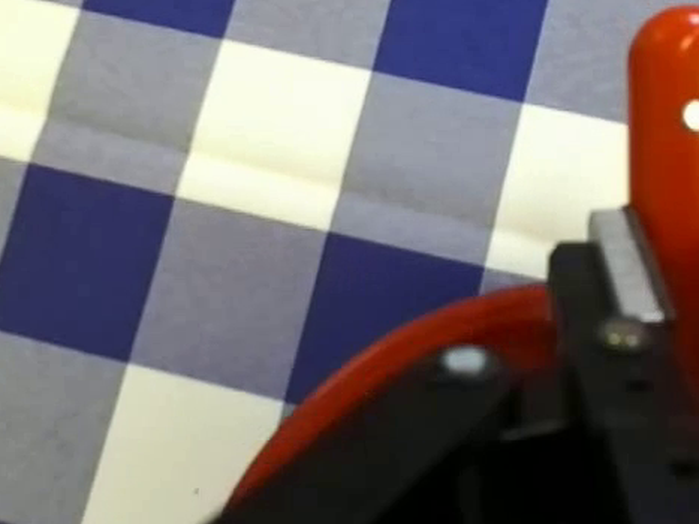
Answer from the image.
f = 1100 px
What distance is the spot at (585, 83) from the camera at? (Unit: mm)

272 millimetres.

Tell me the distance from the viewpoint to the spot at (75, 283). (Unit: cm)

The depth is 28.9 centimetres.

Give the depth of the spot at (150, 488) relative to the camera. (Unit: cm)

About 27.8 centimetres from the camera.

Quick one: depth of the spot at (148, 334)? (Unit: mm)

Its depth is about 284 millimetres.

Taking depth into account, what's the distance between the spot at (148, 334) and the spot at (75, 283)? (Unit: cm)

2.4 centimetres or so.

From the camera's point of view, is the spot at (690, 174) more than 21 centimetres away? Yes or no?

No.

